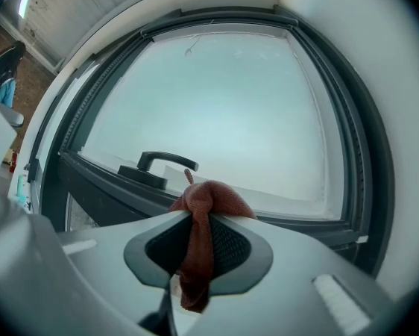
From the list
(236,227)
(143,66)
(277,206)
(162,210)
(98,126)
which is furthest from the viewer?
(143,66)

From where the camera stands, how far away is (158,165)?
0.738 ft

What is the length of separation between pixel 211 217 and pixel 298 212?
0.194m

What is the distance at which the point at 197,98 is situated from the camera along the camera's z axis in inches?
10.15

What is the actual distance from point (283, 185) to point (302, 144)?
4.20 inches

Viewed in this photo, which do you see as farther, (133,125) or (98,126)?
(98,126)

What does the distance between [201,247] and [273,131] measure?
0.244 metres

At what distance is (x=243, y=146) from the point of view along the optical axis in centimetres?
22.0

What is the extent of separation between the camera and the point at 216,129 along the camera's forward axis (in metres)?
0.234

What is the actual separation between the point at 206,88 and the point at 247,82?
11.4cm

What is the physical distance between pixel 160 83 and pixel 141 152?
0.245 meters

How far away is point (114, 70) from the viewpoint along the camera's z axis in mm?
299

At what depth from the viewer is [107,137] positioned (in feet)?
0.907

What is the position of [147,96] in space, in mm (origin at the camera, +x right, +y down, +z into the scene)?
(-197, -229, 287)

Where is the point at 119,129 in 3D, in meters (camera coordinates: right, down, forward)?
(-0.275, -0.115, 0.274)

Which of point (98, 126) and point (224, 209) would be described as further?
point (98, 126)

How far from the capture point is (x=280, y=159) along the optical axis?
207mm

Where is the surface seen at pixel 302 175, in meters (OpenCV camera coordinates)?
(0.187, 0.019, 0.195)

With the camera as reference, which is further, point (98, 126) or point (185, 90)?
point (98, 126)

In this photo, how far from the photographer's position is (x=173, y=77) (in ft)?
0.951

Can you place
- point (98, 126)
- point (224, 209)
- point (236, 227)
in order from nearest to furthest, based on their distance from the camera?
point (236, 227), point (224, 209), point (98, 126)

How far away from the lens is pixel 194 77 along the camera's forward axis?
0.277m

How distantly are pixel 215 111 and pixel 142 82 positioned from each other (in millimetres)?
326
